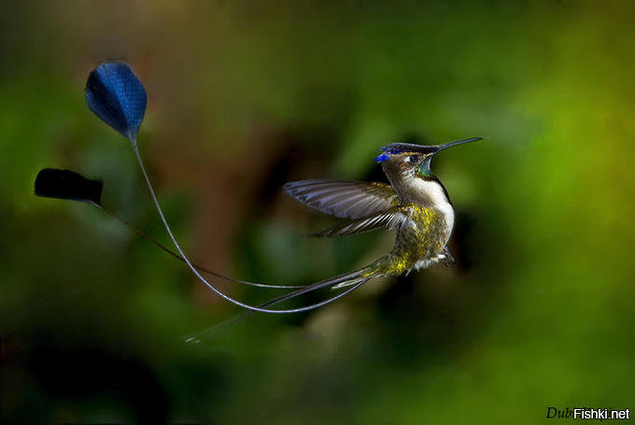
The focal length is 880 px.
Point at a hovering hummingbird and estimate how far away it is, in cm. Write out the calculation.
Location: (327, 196)
Edge pixels: (43, 170), (450, 233)
Size in pixels = sqrt((450 - 43)^2 + (233 - 170)^2) = 412 px
True size: about 12.5 cm
Distance from the camera = focal length * true size / size in pixels = 880 * 12.5 / 412 = 26.7 cm
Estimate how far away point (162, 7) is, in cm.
30.4
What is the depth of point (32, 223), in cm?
31.5
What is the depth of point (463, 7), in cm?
30.0
